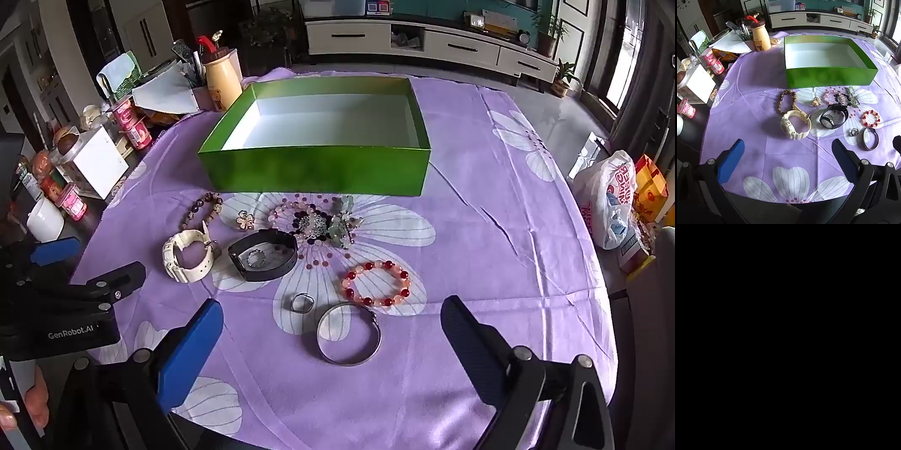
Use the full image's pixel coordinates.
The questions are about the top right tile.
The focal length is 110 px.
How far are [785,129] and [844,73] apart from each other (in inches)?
7.98

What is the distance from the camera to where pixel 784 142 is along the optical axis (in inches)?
8.82

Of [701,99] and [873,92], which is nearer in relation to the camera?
[873,92]

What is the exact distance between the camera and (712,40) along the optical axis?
13.91 inches

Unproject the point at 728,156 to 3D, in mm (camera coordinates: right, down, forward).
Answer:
(-51, 38, 73)

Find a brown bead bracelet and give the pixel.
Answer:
[785, 101]

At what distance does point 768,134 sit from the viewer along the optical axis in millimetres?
235

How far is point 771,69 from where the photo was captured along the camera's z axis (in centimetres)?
33.6

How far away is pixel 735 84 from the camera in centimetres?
32.1

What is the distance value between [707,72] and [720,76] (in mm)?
75

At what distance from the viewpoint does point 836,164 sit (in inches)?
7.44

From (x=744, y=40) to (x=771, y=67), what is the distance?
221 mm

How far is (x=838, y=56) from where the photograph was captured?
1.140 ft

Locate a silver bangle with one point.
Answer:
(871, 138)

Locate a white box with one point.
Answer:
(696,84)

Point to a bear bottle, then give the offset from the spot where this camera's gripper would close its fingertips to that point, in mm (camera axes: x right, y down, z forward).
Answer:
[760,39], offset (-117, -334, 221)

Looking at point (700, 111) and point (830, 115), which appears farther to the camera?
point (700, 111)

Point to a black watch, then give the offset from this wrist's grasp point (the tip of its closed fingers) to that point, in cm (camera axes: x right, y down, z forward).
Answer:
(833, 116), offset (11.0, -2.0, 11.1)

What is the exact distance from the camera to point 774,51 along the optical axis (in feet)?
1.300

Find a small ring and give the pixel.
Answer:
(854,132)

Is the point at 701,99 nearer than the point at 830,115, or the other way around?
the point at 830,115

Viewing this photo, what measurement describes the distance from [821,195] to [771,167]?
0.123 metres

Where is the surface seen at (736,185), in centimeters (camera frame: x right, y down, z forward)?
(-12.1, 17.3, 18.0)
